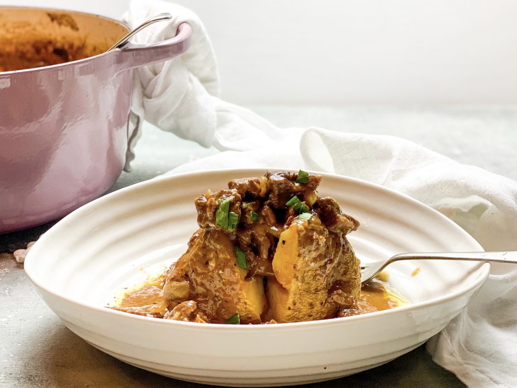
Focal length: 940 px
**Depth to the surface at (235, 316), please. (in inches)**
18.6

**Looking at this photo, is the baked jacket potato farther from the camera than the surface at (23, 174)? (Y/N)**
N

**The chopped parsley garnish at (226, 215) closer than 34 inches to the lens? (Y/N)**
Y

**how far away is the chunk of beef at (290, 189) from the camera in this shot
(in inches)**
19.3

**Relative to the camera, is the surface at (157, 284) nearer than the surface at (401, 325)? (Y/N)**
N

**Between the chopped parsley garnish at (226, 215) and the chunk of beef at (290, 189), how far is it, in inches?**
1.5

